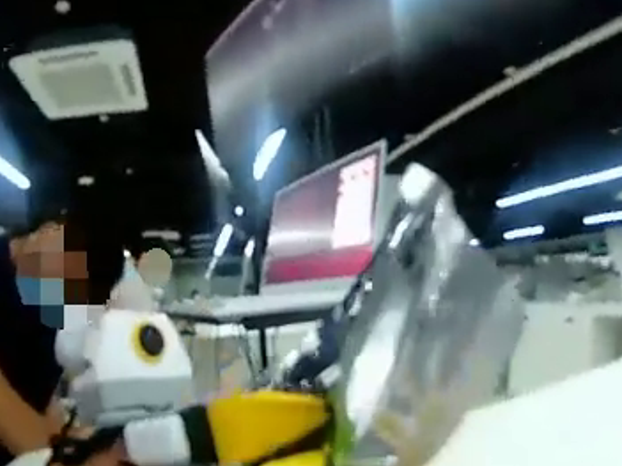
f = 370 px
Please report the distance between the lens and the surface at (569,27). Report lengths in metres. approximately 1.854 metres
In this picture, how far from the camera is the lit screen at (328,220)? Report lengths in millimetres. approximately 657 millimetres
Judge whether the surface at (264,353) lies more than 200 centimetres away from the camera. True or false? false
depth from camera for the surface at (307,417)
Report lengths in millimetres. approximately 128 millimetres
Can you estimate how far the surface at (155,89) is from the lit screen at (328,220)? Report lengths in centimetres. approximately 272.6 centimetres
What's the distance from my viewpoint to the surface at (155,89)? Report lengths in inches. approximately 107.2 inches
